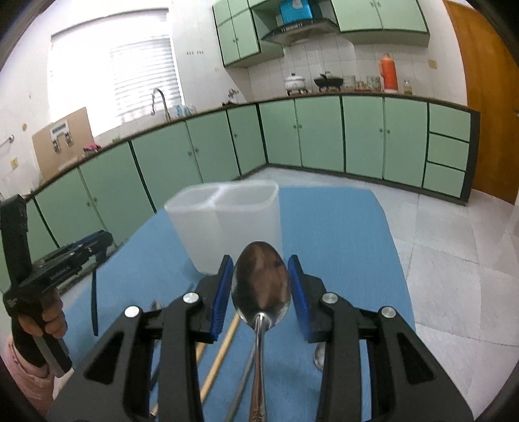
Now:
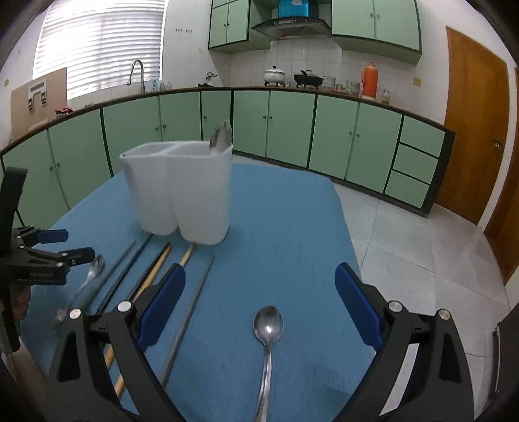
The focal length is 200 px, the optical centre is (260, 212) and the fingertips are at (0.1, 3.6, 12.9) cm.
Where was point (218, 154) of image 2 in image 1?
[266, 205]
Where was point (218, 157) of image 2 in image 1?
[267, 208]
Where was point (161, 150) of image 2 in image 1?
[207, 198]
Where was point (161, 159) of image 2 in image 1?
[210, 213]
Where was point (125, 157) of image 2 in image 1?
[170, 209]
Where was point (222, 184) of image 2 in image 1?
[273, 232]
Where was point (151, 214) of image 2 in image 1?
[205, 259]
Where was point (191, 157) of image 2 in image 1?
[239, 209]
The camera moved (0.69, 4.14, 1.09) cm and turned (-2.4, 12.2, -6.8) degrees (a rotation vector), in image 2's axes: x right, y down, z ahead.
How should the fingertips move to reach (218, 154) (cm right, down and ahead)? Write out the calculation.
Same point in image 1: (266, 205)
Lens distortion: small
With the camera's turn undone = (266, 205) rotated by (2.4, -12.2, 6.8) degrees = (224, 195)
Disparity in y = 195 - 154 = 41 px
Pixels from centre = 195 - 212 = -17 px
Depth = (focal length × move down - pixels from centre × move ahead) / disparity = (200 × 4.14 - (-17) × 1.09) / 41 = (828 - (-18.53)) / 41 = 846.53 / 41 = 20.6 cm
Right of the camera ≈ -4.5 cm
Down from the camera ≈ -6.3 cm
From the fingertips = (right, down, depth) - fingertips = (-4.5, -6.3, 20.6) - (0.1, 3.6, 12.9) = (-4.6, -9.9, 7.7) cm
Would the fingertips close on that exact spot? no
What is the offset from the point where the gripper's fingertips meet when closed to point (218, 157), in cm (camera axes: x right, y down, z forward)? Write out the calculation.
Same point in image 1: (267, 208)
Lens distortion: small
With the camera's turn undone = (267, 208) rotated by (2.4, -12.2, 6.8) degrees = (225, 198)
Disparity in y = 198 - 157 = 41 px
Pixels from centre = 198 - 212 = -14 px
Depth = (focal length × move down - pixels from centre × move ahead) / disparity = (200 × 4.14 - (-14) × 1.09) / 41 = (828 - (-15.26)) / 41 = 843.26 / 41 = 20.6 cm
Right of the camera ≈ -4.5 cm
Down from the camera ≈ -5.9 cm
From the fingertips = (right, down, depth) - fingertips = (-4.5, -5.9, 20.6) - (0.1, 3.6, 12.9) = (-4.6, -9.5, 7.7) cm
Would the fingertips close on that exact spot? no
